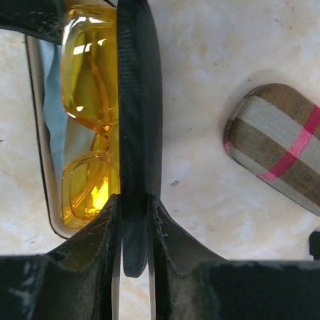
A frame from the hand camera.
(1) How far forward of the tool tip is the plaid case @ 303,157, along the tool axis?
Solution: Approx. 4.6 centimetres.
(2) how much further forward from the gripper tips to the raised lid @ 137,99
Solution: Approx. 2.1 centimetres.
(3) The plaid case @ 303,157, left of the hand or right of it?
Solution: Right.
